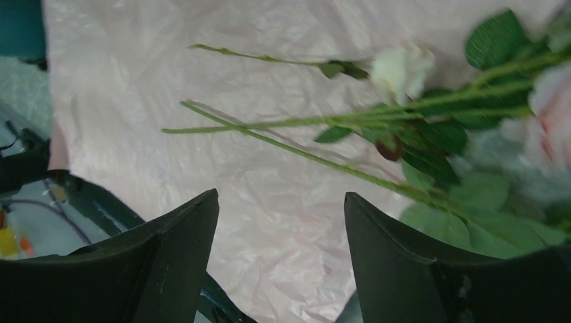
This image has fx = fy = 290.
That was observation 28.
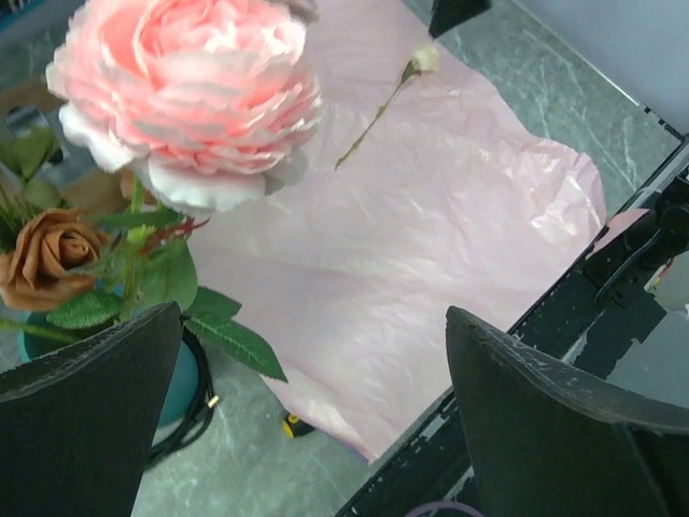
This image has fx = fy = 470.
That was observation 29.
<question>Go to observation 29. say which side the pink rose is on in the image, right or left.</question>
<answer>Left</answer>
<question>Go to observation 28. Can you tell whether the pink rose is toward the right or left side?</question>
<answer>Right</answer>
